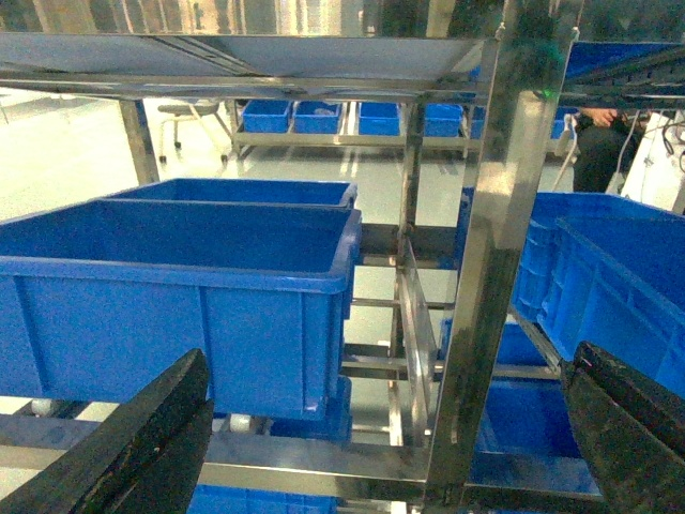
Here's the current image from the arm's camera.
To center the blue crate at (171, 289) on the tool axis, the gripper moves 182 millimeters to the left and 159 millimeters down.
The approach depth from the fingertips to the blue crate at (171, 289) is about 273 millimeters.
